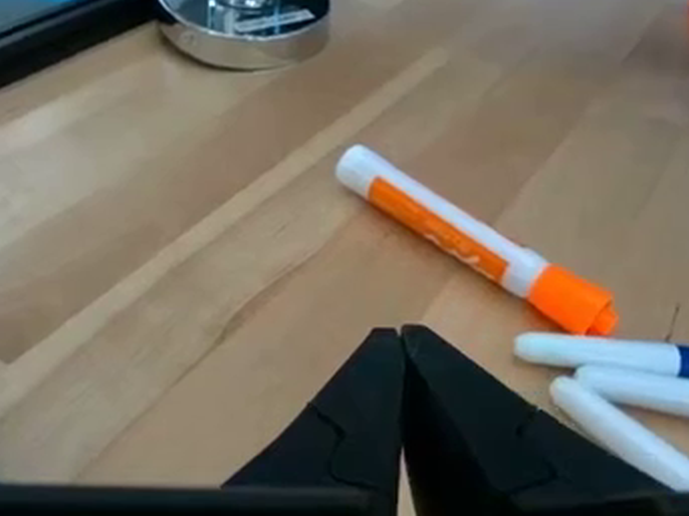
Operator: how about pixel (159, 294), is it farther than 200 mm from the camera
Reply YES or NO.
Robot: YES.
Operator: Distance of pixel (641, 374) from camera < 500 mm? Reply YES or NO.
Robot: YES.
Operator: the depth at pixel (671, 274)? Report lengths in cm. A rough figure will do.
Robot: 27 cm.
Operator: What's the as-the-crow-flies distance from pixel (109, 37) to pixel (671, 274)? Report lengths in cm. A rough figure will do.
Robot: 33 cm.
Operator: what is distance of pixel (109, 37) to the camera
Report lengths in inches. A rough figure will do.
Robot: 15 in.
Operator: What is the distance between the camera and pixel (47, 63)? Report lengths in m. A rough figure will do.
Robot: 0.35 m.
